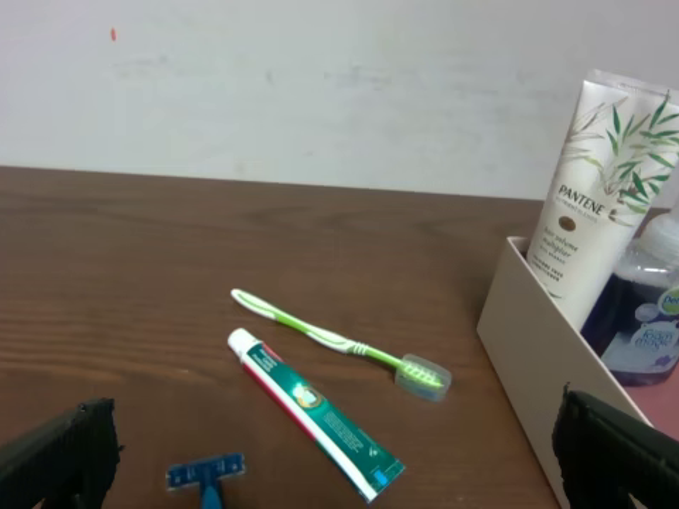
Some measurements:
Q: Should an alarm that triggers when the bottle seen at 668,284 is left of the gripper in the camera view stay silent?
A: Yes
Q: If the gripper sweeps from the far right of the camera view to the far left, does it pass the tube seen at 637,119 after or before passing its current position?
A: Before
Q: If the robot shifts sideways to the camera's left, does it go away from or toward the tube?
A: Away from
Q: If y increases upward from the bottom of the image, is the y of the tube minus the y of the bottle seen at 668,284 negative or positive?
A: Positive
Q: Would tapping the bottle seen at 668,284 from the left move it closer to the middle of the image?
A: No
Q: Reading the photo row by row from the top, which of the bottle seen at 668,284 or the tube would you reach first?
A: The tube
